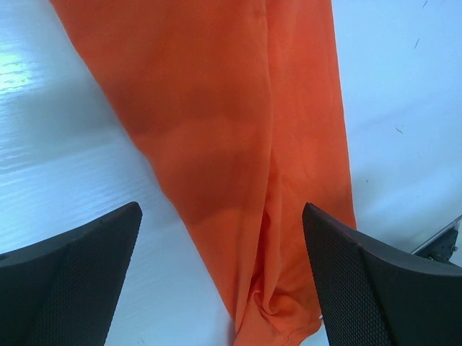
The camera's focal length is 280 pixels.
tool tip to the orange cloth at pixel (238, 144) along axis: 8 centimetres
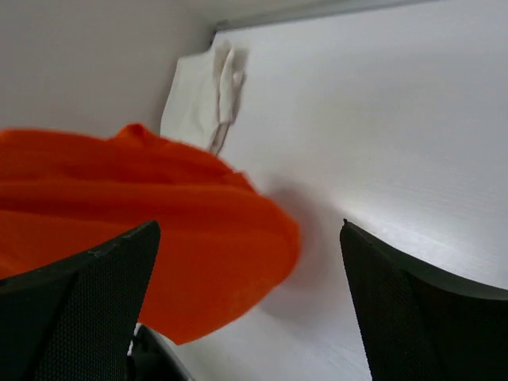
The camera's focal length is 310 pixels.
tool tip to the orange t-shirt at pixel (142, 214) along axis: 9 centimetres
